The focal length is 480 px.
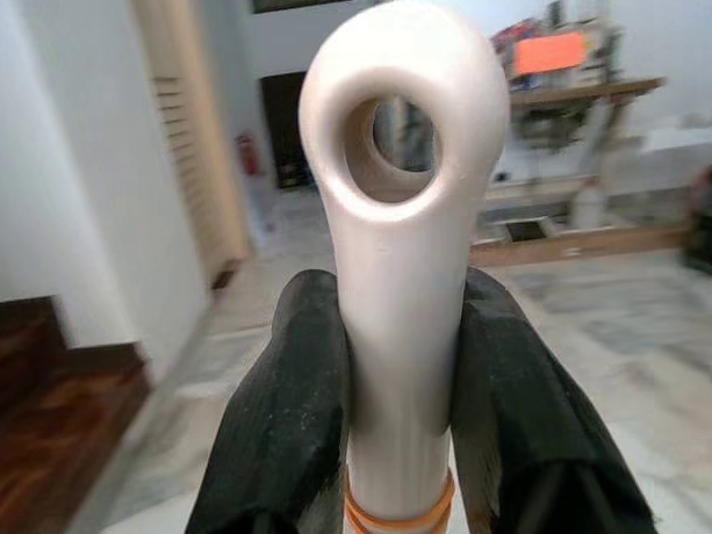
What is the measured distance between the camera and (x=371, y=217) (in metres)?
0.066

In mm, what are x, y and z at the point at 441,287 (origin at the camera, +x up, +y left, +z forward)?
(-3, -13, 71)

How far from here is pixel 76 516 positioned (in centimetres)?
87.1

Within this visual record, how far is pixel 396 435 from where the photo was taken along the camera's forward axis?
0.270 ft

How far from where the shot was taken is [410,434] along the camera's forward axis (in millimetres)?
83

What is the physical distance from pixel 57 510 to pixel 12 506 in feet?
0.224

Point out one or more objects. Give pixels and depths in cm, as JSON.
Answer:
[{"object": "pale beige plastic broom handle", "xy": [401, 283], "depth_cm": 6.9}]

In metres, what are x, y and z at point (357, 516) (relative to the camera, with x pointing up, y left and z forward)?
(-0.049, 0.000, 0.093)

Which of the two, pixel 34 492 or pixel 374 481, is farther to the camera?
pixel 34 492

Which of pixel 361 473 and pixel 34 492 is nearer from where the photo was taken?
pixel 361 473

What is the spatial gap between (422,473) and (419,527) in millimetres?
14

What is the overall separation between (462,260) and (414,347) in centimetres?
1.5

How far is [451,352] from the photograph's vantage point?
78 mm

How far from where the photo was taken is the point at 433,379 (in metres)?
0.078

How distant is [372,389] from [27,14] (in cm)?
119.4

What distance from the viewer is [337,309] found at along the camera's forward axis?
0.079 metres

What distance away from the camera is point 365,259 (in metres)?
0.069
